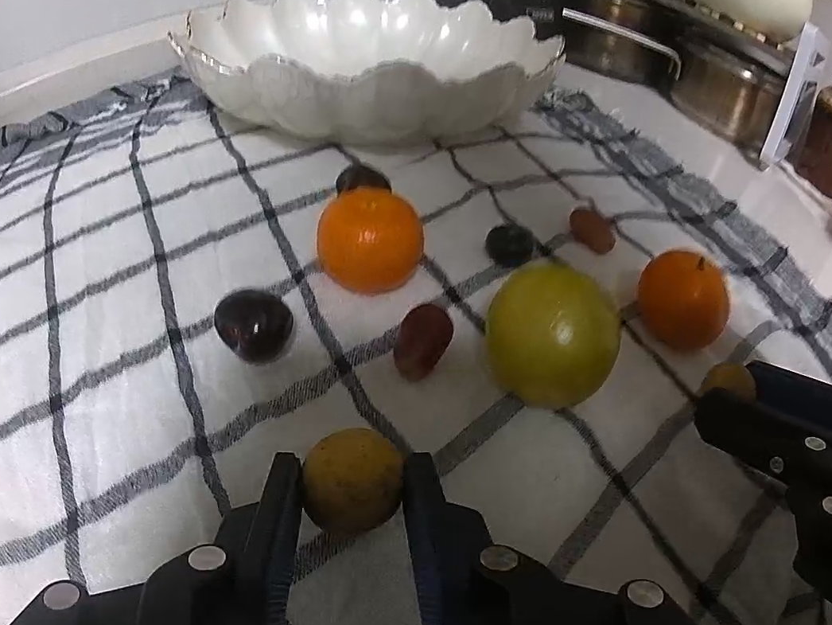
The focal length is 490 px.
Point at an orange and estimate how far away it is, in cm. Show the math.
Location: (367, 230)
Endpoints: (316, 240), (423, 240)
Span in pixels = 423 − 316 = 107 px
Actual span ≈ 4.3 cm
Distance = focal length × actual span / span in pixels = 490 × 4.3 / 107 = 19.7 cm
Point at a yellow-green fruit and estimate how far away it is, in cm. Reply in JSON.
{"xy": [554, 330], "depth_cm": 14.3}
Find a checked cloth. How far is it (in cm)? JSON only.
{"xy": [5, 399], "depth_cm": 16.6}
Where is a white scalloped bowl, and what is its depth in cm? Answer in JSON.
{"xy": [381, 76], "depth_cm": 21.4}
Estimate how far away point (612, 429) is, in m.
0.161
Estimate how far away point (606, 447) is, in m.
0.157
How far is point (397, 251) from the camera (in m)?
0.189
